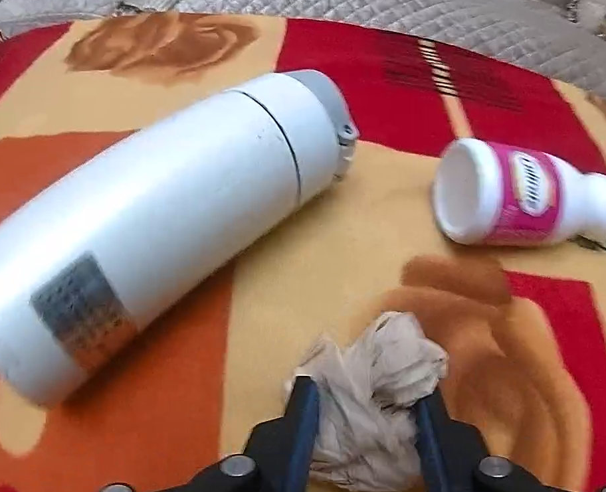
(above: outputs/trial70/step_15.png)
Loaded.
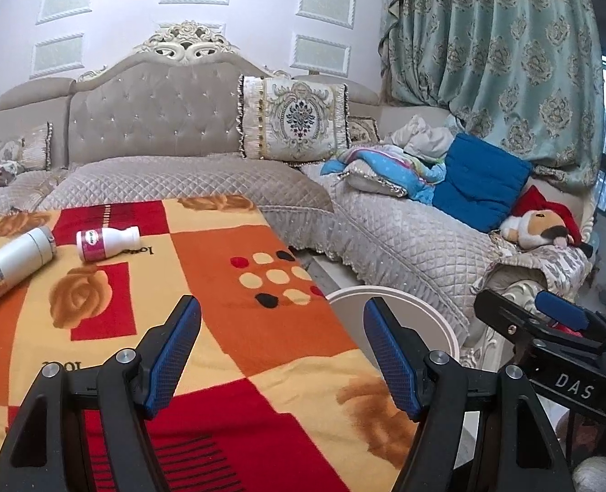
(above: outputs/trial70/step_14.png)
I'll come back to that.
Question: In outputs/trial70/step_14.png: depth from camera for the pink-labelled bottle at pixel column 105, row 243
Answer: 355 millimetres

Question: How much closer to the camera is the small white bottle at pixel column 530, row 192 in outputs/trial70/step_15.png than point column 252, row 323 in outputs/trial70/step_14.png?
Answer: 163 millimetres

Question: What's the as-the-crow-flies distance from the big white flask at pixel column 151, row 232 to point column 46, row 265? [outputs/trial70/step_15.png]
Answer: 36 millimetres

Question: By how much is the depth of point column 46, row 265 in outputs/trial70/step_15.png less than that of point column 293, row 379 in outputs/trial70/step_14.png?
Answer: 151 millimetres

